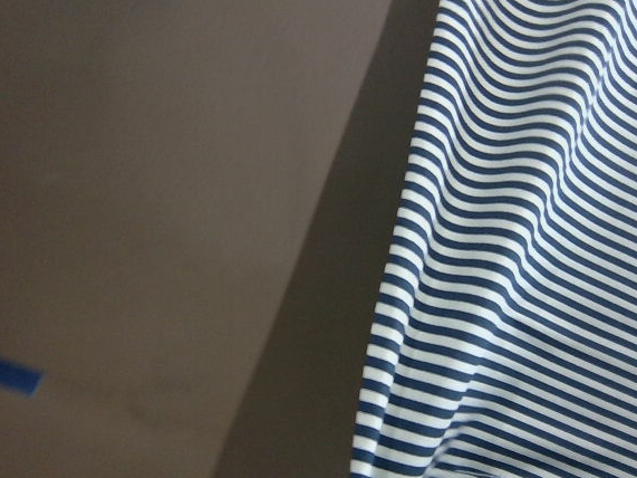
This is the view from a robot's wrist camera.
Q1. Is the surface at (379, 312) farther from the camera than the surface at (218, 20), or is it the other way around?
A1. the surface at (218, 20)

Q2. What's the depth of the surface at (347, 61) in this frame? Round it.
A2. 23 cm

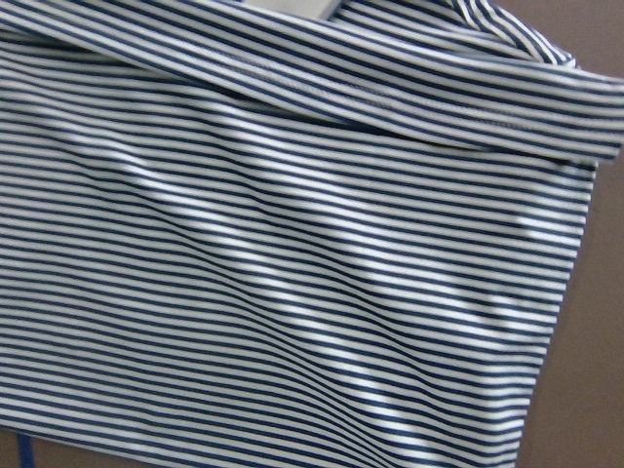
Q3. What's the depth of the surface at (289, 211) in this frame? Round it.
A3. 26 cm

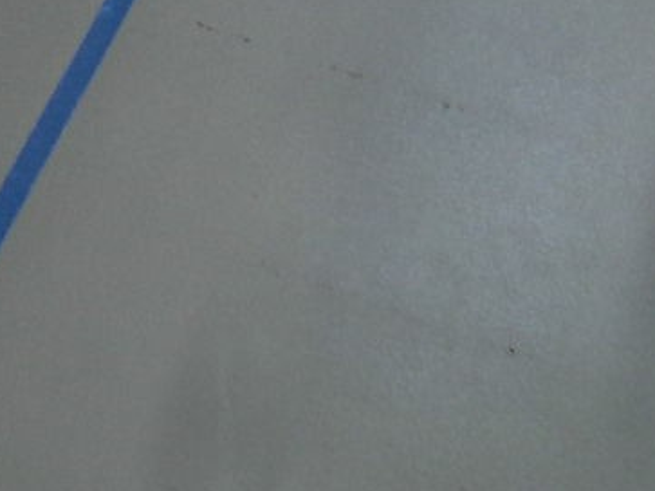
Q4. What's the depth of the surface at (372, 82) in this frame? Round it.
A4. 31 cm

